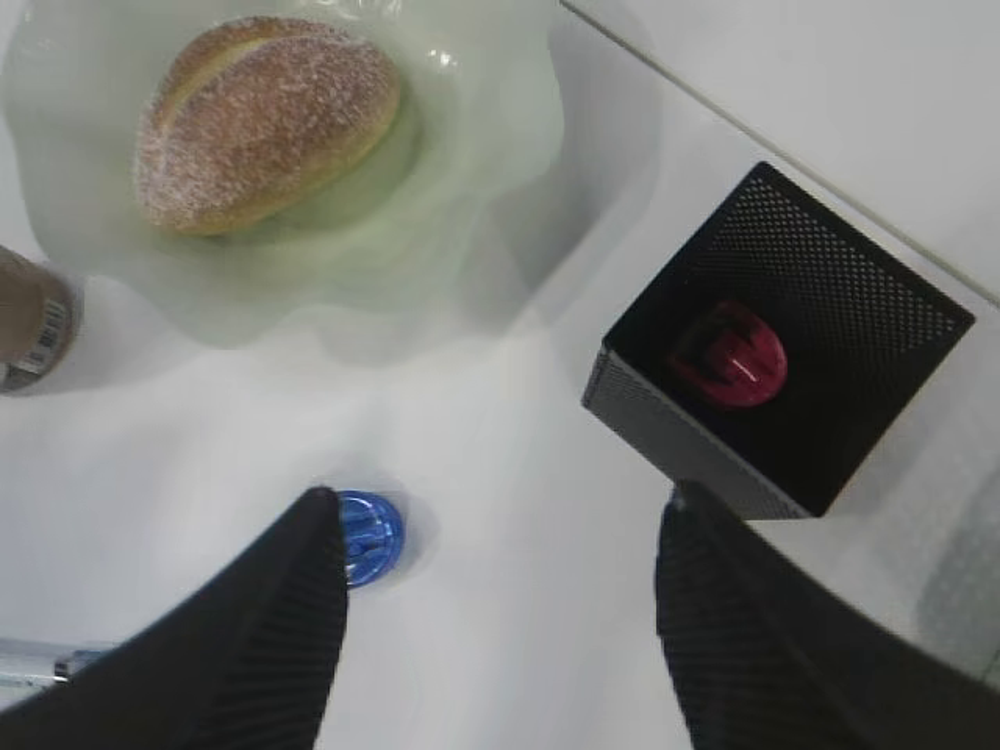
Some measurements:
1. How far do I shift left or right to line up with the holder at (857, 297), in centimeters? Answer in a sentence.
The left-right offset of the holder at (857, 297) with respect to the end effector is 11.1cm to the right.
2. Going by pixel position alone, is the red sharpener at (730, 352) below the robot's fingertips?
No.
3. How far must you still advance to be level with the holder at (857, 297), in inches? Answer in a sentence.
The approach depth from the fingertips to the holder at (857, 297) is about 4.5in.
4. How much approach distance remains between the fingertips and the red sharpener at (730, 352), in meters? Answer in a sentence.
The along-axis distance from the fingertips to the red sharpener at (730, 352) works out to 0.163m.
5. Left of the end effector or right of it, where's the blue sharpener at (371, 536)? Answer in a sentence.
Measured against the claw, the blue sharpener at (371, 536) lies left.
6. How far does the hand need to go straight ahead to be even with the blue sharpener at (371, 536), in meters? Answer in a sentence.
The along-axis distance from the fingertips to the blue sharpener at (371, 536) works out to 0.136m.
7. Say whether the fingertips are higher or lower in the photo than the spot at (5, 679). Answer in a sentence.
In the photo, the fingertips appear higher than the spot at (5, 679).
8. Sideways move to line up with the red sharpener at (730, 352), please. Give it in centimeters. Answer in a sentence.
To be in line with the red sharpener at (730, 352), the fingertips should slide 9.2cm to the right.
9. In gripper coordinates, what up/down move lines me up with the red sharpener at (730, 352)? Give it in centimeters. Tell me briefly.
Go 5.0cm down.
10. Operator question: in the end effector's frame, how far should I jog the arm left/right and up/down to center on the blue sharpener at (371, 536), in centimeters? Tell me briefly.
You'd move 4.5cm to the left and 11.3cm down.
